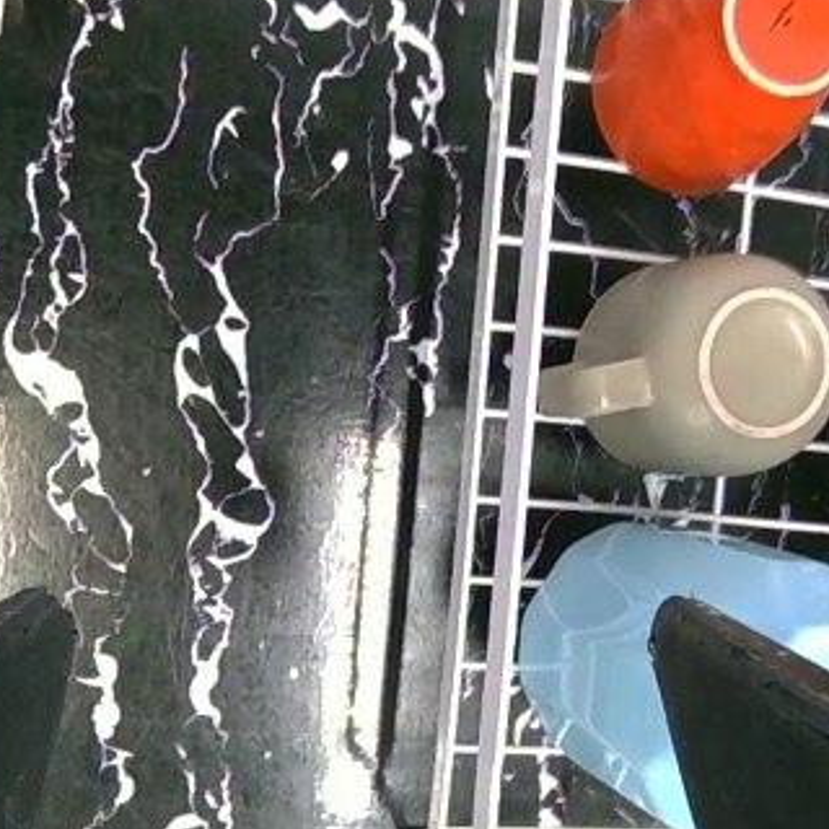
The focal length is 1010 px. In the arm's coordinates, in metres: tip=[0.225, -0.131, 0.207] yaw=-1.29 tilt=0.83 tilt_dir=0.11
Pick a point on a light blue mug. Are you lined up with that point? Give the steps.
Light blue mug: pixel (586, 628)
Going straight down, the gripper lands at: (263, 514)
Error right in the picture ~ 0.085 m
Error up in the picture ~ -0.027 m
Picture right, in the arm's axes = (cos(yaw), sin(yaw)) = (cos(-1.29), sin(-1.29)) = (0.277, -0.961)
Picture up, in the arm's axes = (-sin(yaw), cos(yaw)) = (0.961, 0.277)
Move = error right * picture right + error up * picture up = 0.085 * (0.277, -0.961) + (-0.027) * (0.961, 0.277) = (-0.002, -0.089) m
New position = tip + move = (0.225, -0.131) + (-0.002, -0.089) = (0.223, -0.220) m
Distance to move = sqrt((-0.002)**2 + (-0.089)**2) = 0.089 m
Lined up (within 0.02 m)? 0.089 >= 0.02, so no
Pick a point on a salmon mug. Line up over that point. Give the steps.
Salmon mug: pixel (729, 50)
Going straight down, the gripper lands at: (263, 514)
Error right in the picture ~ 0.108 m
Error up in the picture ~ 0.127 m
Picture right, in the arm's axes = (cos(yaw), sin(yaw)) = (cos(-1.29), sin(-1.29)) = (0.277, -0.961)
Picture up, in the arm's axes = (-sin(yaw), cos(yaw)) = (0.961, 0.277)
Move = error right * picture right + error up * picture up = 0.108 * (0.277, -0.961) + 0.127 * (0.961, 0.277) = (0.152, -0.069) m
New position = tip + move = (0.225, -0.131) + (0.152, -0.069) = (0.377, -0.200) m
Distance to move = sqrt(0.152**2 + (-0.069)**2) = 0.167 m
Lined up already (within 0.02 m)? 0.167 >= 0.02, so no
